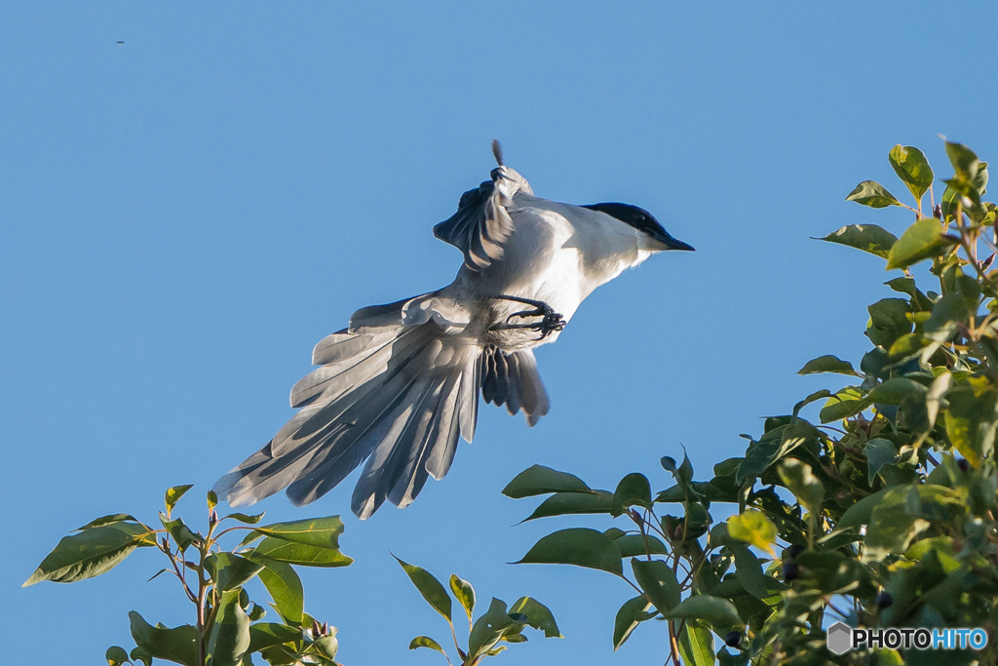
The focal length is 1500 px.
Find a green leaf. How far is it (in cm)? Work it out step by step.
Position in the image: (92, 552)
Edges: (22, 585), (151, 529)
Size in the image = √((151 − 22)² + (585 − 529)²) = 141 px
Real size ≈ 8.5 cm
Depth = focal length × real size ÷ size in the image = 1500 × 8.5 ÷ 141 = 90.4 cm
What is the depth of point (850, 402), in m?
0.919
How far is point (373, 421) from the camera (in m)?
1.320
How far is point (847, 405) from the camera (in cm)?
92.3
